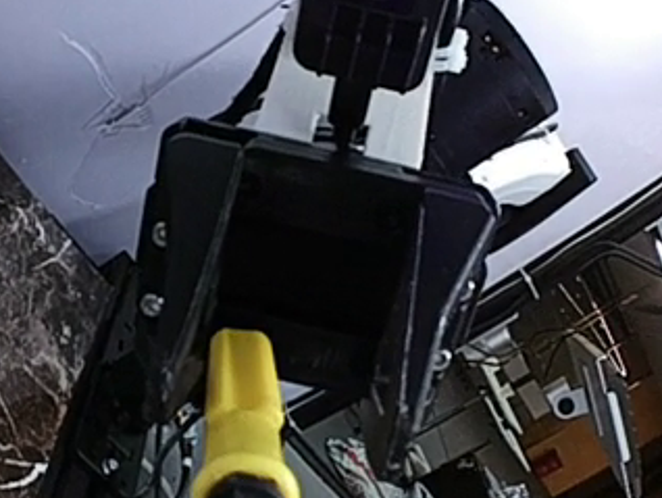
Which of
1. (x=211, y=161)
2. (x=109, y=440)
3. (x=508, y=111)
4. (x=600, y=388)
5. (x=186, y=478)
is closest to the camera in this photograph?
(x=211, y=161)

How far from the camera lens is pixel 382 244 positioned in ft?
0.66

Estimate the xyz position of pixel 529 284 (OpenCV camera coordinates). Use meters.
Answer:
(0.231, 0.042, 0.811)

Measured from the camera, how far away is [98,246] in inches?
30.00

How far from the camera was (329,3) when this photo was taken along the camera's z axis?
0.17m

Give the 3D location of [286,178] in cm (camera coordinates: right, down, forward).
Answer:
(-1.2, -1.9, 19.4)

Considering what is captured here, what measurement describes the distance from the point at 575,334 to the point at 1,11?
0.76 metres

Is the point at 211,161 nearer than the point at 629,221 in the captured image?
Yes

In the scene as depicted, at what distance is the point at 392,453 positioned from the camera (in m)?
0.14

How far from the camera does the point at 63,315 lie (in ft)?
1.93

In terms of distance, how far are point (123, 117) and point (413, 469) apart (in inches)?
145.62

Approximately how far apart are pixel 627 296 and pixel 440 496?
3.18 m

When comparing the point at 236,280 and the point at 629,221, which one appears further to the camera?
the point at 629,221

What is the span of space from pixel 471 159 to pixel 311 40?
110 millimetres

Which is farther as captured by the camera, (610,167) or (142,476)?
(610,167)

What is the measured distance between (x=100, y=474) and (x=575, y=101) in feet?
1.95

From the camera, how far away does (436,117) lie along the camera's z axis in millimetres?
261

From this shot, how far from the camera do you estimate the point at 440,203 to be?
18.7cm

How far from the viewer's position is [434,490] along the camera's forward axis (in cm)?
379.9

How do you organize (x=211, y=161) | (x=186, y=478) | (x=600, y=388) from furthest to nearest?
(x=600, y=388)
(x=186, y=478)
(x=211, y=161)

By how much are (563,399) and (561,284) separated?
186 millimetres

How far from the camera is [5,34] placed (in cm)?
64.8

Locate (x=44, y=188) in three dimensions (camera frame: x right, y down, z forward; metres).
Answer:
(-0.307, -0.064, 0.725)
